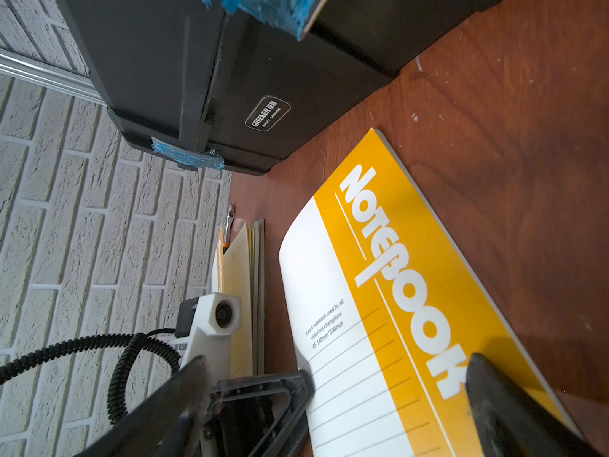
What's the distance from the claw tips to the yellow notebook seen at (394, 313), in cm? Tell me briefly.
approx 4.7 cm
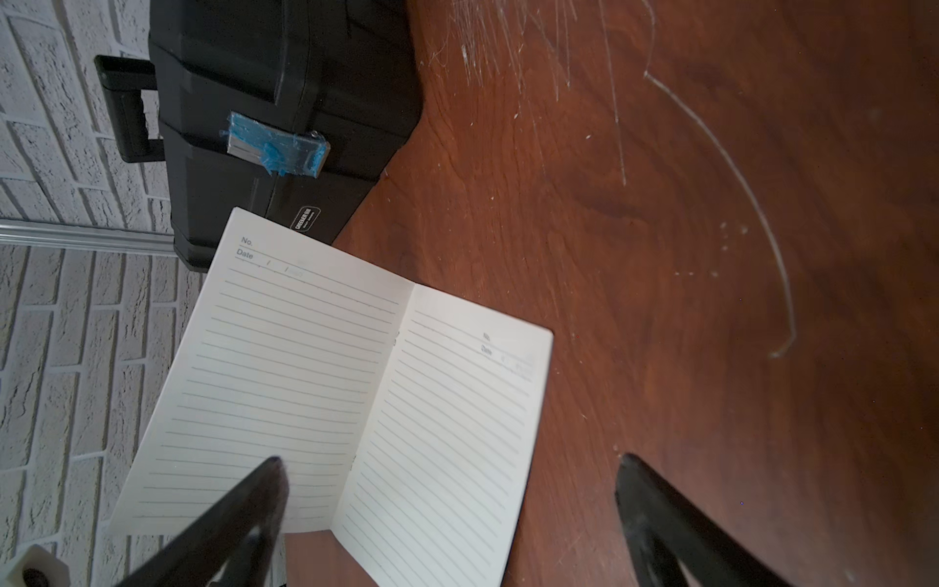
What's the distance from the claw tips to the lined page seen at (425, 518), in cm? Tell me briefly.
approx 18.0 cm
